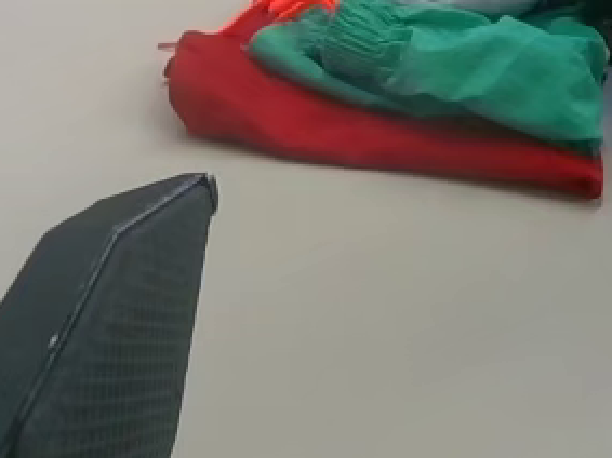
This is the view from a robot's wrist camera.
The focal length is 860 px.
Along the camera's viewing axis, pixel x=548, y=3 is 421 mm out.
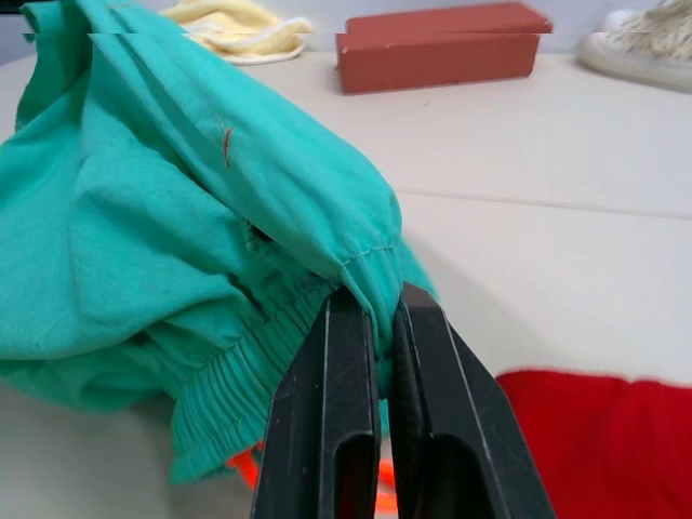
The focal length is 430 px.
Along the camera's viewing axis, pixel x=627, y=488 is 151 mm out.
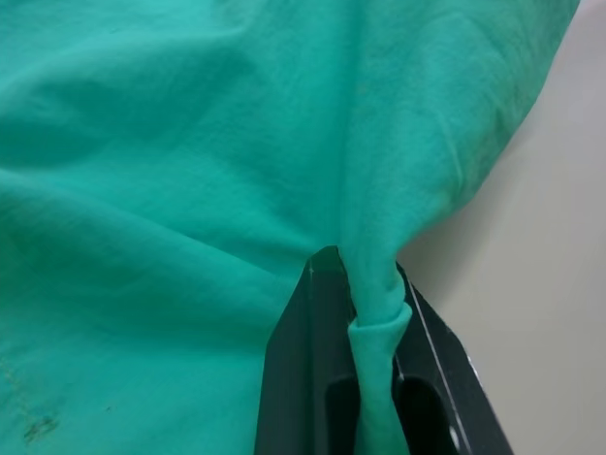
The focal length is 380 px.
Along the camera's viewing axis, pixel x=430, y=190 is 65 mm out.
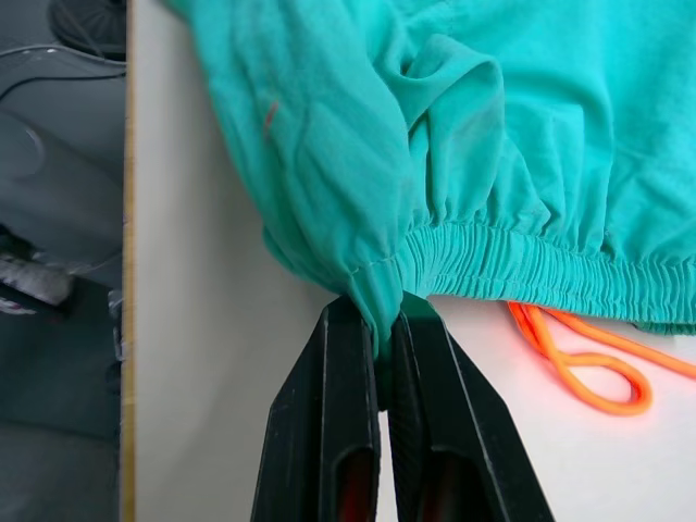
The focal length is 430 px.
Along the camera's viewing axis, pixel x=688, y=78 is 150 mm out.
